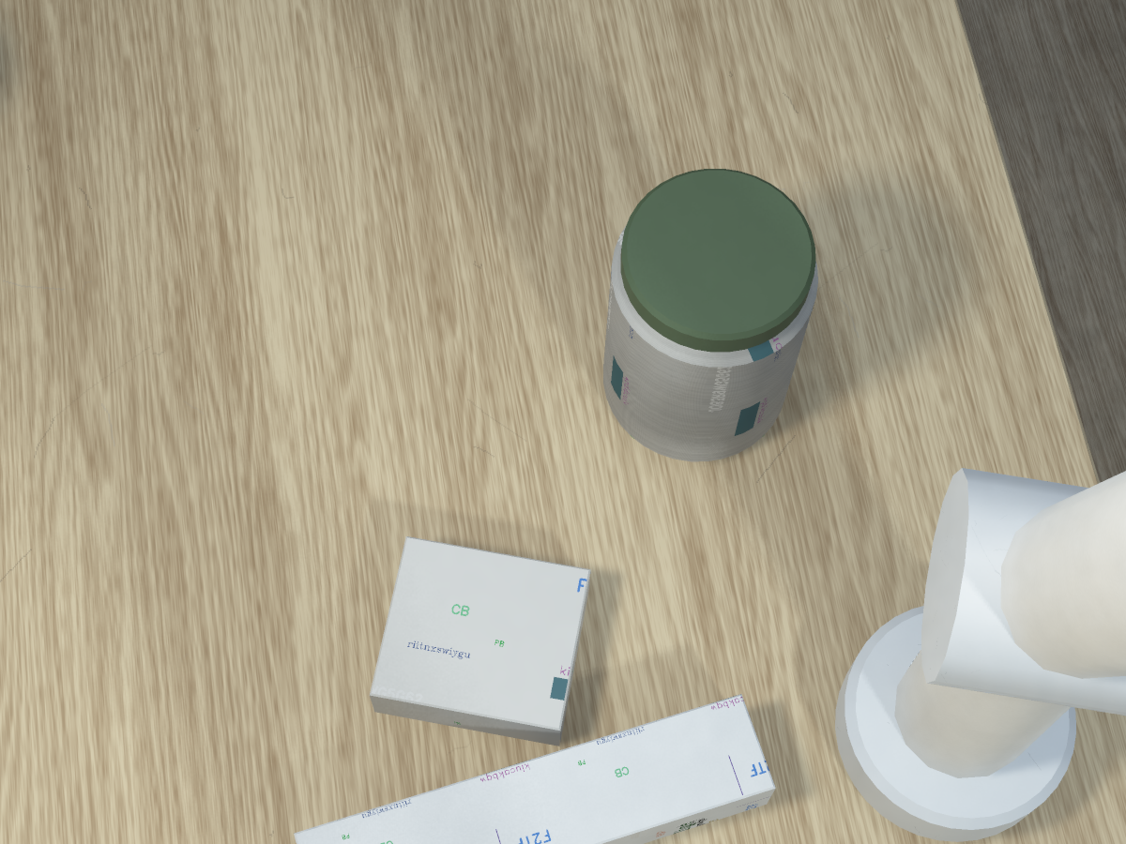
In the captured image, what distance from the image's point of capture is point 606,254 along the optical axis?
89.8 cm

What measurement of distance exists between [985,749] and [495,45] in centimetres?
43.5

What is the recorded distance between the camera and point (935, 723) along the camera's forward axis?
727mm

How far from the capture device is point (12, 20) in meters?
0.94

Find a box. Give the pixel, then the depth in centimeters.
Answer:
(480, 640), 79.2 centimeters

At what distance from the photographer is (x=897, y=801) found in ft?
2.51

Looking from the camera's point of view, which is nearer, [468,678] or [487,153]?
[468,678]

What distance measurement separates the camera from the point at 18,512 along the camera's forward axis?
33.18 inches

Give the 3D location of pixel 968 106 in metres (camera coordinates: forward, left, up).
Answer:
(0.933, -0.203, 0.158)

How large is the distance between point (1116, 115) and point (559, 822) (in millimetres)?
1470

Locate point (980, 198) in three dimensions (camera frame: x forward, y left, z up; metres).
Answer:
(0.913, -0.204, 0.109)

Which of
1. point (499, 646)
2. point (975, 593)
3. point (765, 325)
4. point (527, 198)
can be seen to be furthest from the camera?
point (527, 198)

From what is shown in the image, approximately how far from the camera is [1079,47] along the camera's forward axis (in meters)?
2.04

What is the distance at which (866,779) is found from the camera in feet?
2.54

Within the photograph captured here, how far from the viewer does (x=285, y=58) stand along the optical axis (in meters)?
0.94

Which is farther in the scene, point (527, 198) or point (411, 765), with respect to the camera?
point (527, 198)

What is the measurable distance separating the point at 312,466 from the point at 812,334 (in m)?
0.24

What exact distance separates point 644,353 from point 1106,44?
1444 millimetres
